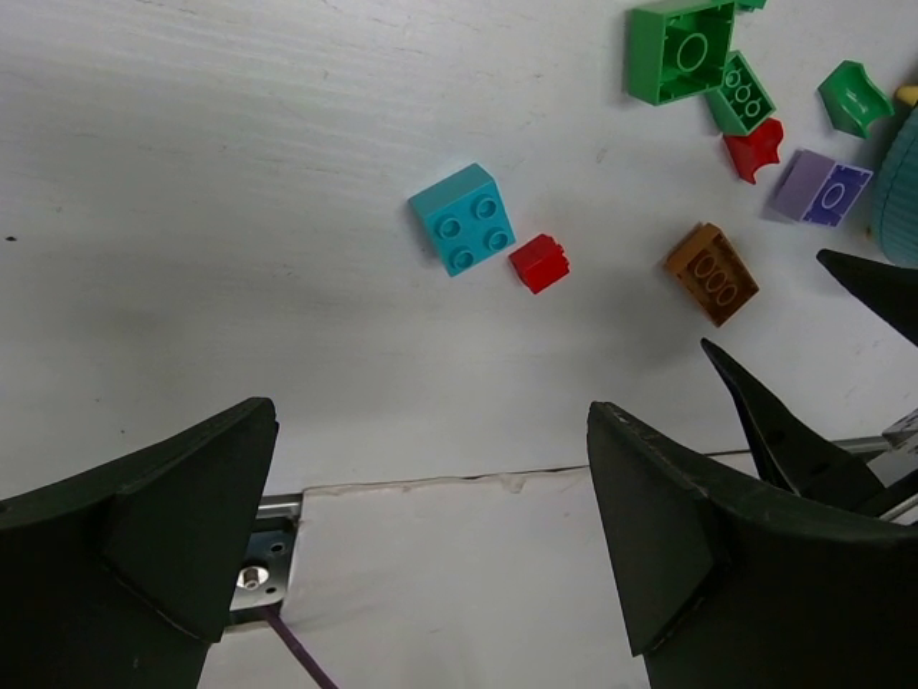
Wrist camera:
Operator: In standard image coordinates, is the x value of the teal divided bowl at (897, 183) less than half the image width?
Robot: no
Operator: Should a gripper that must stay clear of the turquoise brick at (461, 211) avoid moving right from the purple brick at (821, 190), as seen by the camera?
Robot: no
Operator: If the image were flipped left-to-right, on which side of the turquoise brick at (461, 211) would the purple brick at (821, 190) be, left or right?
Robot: left
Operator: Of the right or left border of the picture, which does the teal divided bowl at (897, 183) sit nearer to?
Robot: right
